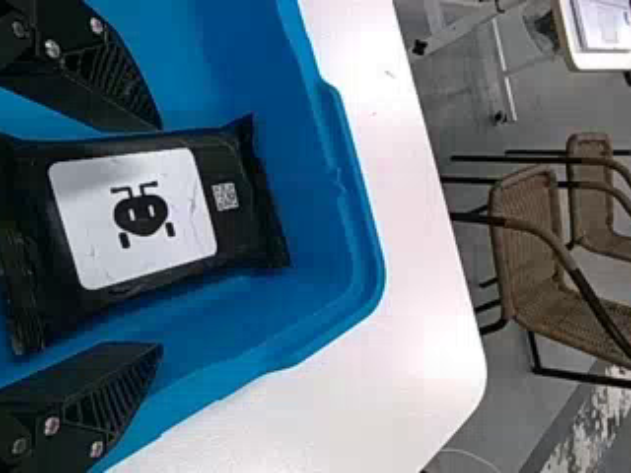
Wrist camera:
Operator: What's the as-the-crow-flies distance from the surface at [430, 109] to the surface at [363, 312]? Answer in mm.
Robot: 1666 mm.
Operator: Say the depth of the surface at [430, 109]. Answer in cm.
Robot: 172.7 cm.
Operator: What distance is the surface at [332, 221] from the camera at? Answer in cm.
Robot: 23.0 cm.
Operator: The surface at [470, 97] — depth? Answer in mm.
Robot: 1925 mm.
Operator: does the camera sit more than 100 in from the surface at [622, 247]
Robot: No.
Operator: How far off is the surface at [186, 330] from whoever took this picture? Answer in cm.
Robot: 21.2 cm.
